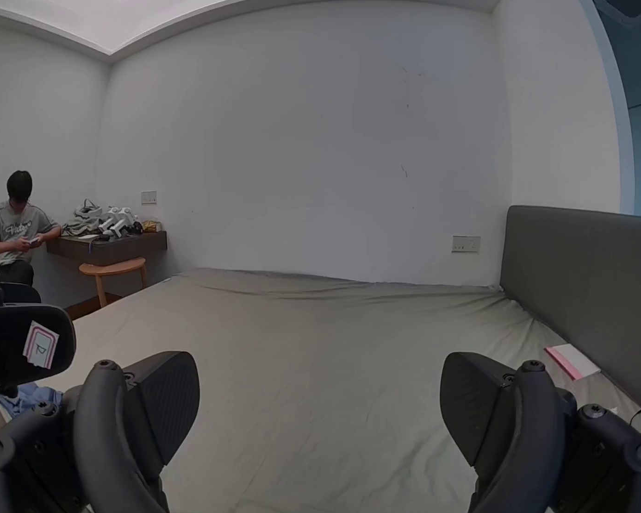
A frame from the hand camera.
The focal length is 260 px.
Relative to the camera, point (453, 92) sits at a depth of 46 in.
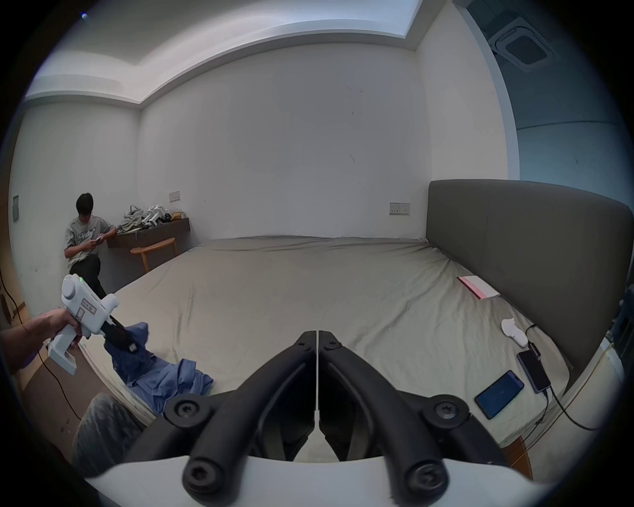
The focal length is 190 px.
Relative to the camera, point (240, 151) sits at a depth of 53 in.
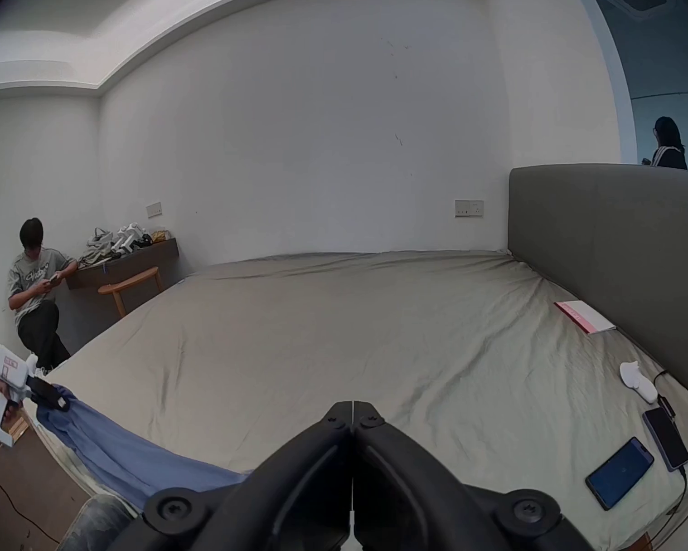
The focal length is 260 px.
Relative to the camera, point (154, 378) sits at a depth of 21 in.
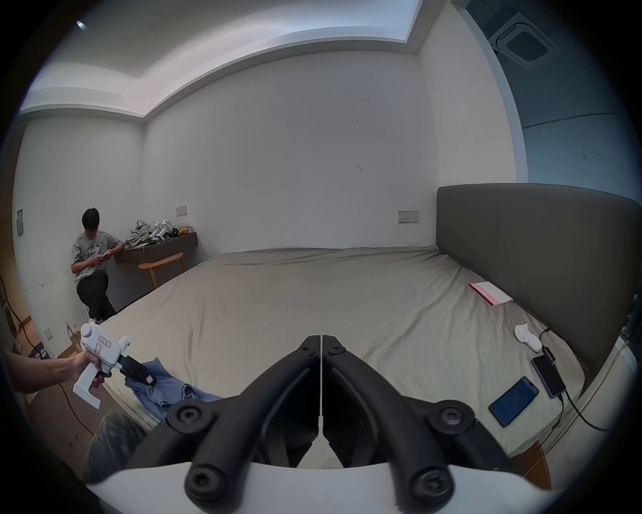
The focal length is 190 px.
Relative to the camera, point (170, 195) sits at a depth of 61 in.
